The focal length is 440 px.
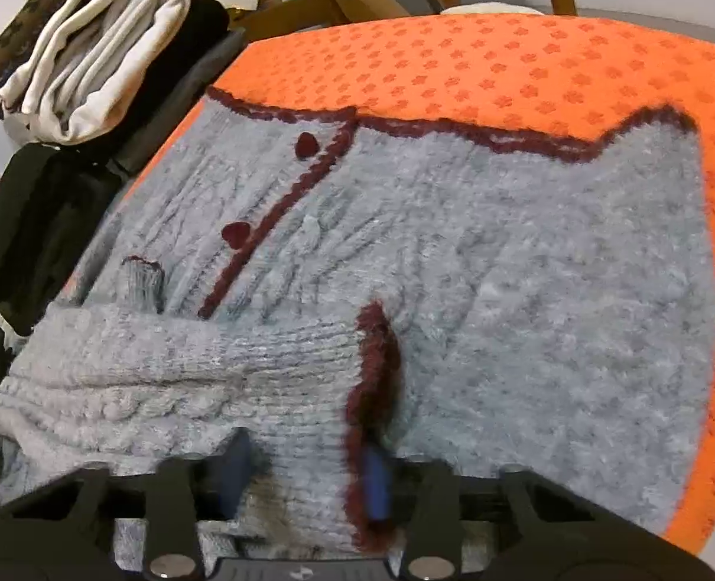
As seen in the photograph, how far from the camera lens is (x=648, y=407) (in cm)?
11.7

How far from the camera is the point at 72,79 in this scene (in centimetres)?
41.9

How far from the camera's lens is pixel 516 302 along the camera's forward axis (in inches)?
6.47

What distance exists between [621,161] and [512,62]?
133 mm

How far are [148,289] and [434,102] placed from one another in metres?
0.23

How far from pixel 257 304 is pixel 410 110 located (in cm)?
16.1

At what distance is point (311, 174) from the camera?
10.40 inches

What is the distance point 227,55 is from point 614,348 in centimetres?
57.8

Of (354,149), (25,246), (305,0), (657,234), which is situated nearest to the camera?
(657,234)

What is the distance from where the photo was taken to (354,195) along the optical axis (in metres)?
0.24

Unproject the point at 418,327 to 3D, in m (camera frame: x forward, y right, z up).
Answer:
(0.181, 0.025, -0.015)

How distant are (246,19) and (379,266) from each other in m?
1.23

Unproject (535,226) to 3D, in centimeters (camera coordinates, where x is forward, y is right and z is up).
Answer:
(17.6, 7.6, 2.8)

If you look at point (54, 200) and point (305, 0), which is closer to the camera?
point (54, 200)

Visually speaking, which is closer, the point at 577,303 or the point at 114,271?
the point at 577,303

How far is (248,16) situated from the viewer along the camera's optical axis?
3.547ft

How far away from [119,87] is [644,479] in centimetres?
57.7

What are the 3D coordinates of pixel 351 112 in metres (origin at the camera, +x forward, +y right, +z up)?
(0.275, -0.002, 0.117)

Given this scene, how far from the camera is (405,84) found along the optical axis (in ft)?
0.97

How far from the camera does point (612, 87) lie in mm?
200

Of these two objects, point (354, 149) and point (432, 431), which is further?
point (354, 149)

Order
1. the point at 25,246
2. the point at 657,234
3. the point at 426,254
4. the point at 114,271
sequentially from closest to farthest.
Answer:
the point at 657,234, the point at 426,254, the point at 114,271, the point at 25,246

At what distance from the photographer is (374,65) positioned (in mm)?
332
